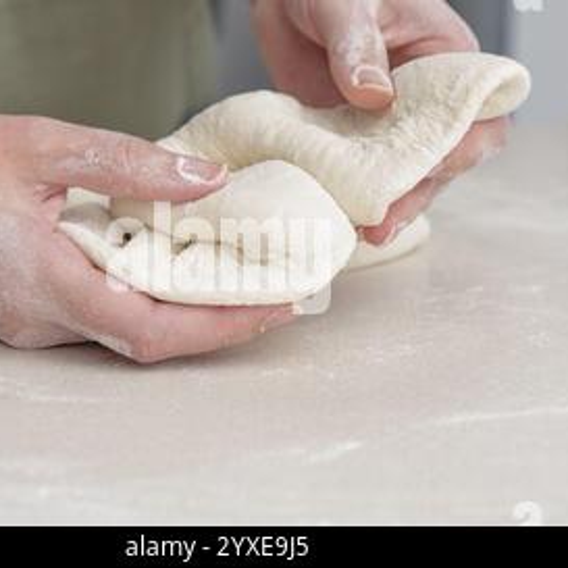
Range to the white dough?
Approximately 668 millimetres
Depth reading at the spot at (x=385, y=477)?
Approximately 588 millimetres
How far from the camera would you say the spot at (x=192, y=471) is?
Approximately 594 millimetres
